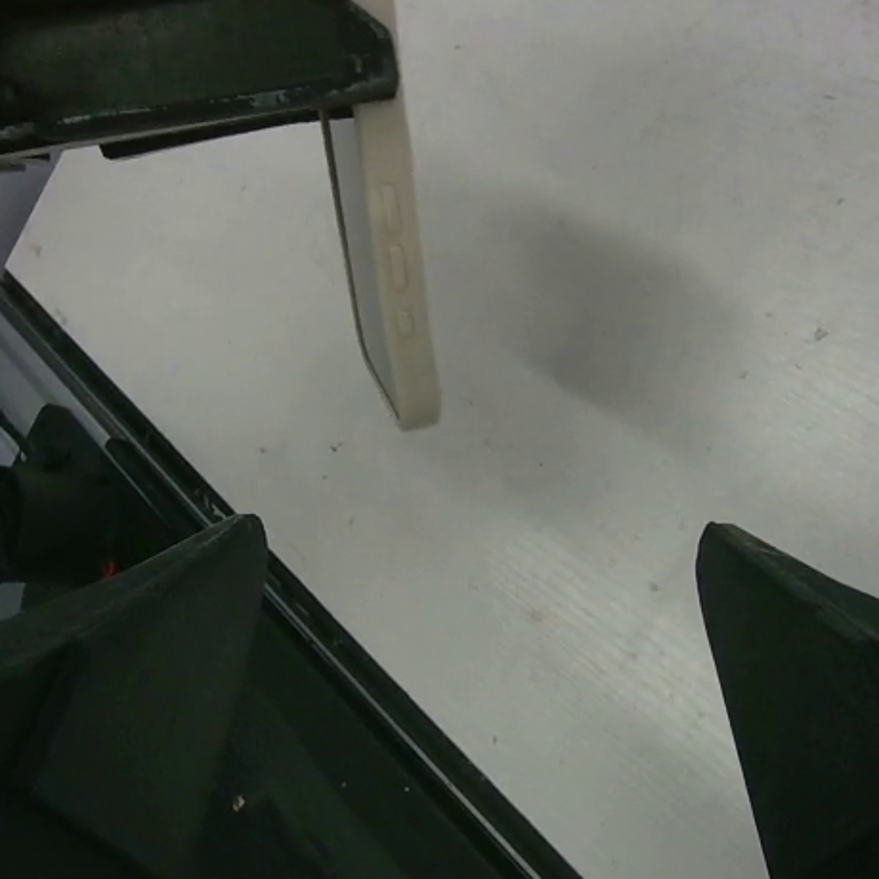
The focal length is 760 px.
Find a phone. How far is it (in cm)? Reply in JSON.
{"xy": [371, 142], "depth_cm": 17.2}
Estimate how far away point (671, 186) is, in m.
0.317
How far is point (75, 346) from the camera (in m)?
0.501
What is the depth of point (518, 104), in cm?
36.1
